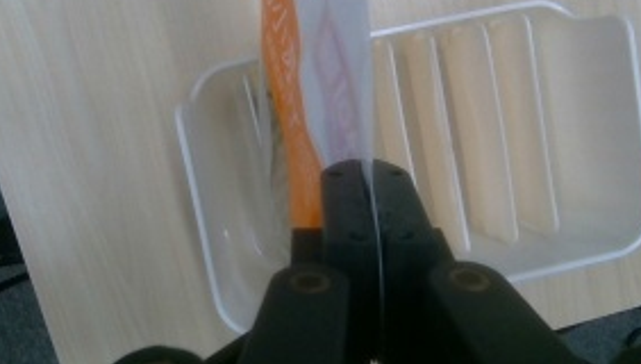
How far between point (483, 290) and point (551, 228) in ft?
0.83

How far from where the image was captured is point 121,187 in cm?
32.3

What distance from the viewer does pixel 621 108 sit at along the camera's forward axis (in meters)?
0.26

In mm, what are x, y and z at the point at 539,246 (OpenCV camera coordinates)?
(124, 36, 281)

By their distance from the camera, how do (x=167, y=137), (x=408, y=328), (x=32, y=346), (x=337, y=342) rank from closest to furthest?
(x=337, y=342) → (x=408, y=328) → (x=167, y=137) → (x=32, y=346)

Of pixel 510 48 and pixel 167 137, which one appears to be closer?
pixel 510 48

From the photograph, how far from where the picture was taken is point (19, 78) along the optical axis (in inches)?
12.11

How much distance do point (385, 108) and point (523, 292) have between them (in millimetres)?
169

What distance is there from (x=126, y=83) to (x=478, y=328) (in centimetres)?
30.1

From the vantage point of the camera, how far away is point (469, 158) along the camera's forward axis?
0.31 meters

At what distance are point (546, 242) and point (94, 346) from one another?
0.30 meters

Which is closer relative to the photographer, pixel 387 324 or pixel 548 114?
pixel 387 324

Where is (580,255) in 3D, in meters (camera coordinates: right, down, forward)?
(0.135, 0.038, 0.259)

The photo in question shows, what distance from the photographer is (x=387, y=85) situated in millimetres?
309

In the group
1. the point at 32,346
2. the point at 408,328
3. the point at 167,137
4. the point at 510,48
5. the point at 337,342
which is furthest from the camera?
the point at 32,346

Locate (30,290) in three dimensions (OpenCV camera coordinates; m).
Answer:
(-0.593, 0.221, 1.008)

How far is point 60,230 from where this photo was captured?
32.4cm

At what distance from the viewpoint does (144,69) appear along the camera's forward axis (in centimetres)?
31.3

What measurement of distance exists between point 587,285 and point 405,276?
33.6 cm

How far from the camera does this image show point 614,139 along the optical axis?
26.8 centimetres

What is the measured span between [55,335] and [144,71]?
7.42 inches

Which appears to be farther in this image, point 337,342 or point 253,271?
point 253,271

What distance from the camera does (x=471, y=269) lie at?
0.08 meters
